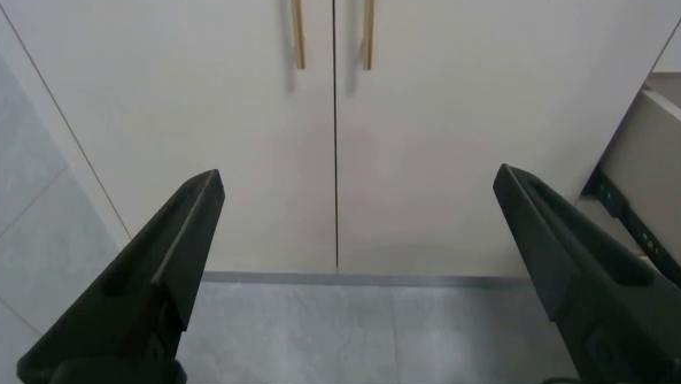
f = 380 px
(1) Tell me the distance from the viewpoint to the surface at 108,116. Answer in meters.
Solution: 0.521
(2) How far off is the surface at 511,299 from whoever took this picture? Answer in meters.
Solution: 0.876
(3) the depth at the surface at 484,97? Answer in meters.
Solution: 0.510
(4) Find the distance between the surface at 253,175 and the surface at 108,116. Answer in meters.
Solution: 0.219
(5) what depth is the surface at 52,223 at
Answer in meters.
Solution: 0.546
